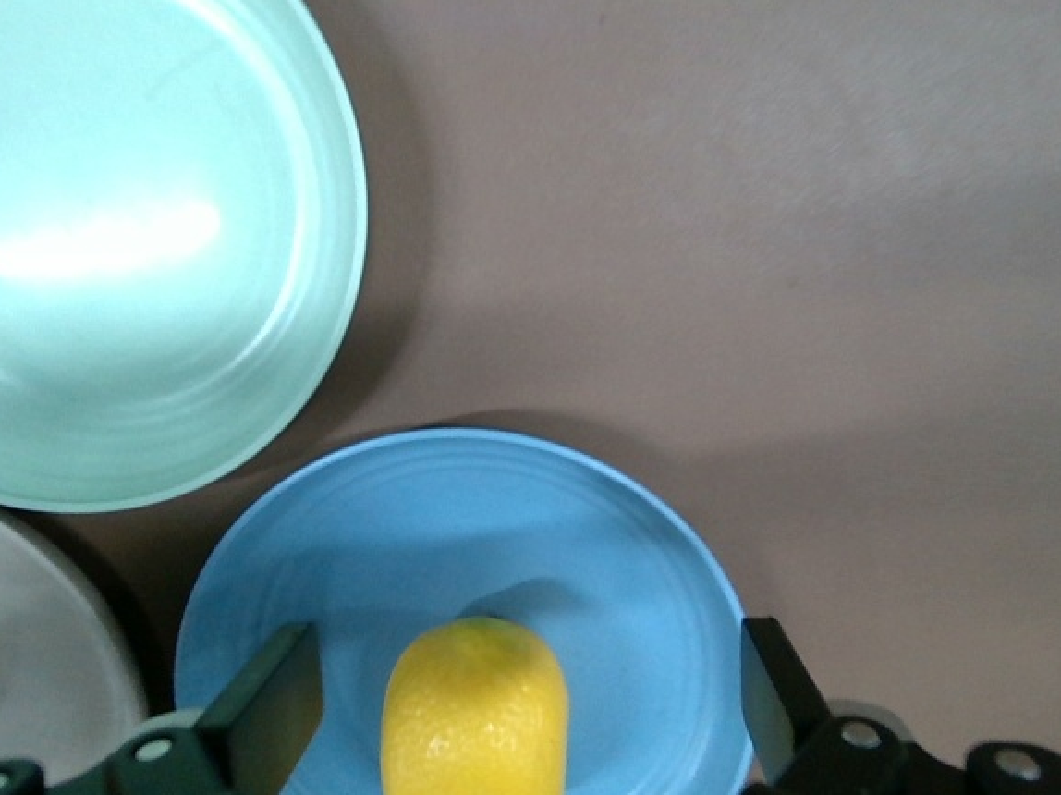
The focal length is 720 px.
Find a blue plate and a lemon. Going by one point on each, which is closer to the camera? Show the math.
Blue plate: pixel (614, 551), depth: about 23.7 cm
Lemon: pixel (475, 712), depth: about 20.2 cm
Depths: 20.2 < 23.7
Closer to the camera: lemon
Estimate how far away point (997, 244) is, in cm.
23.1
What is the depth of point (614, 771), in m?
0.252
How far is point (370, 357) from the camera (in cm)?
24.0
